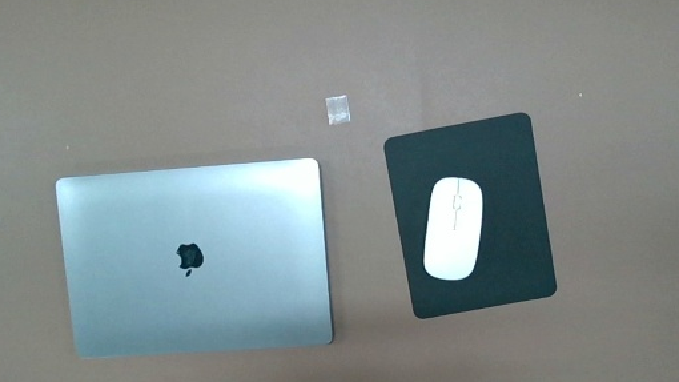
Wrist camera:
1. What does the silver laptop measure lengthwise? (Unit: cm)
30.3
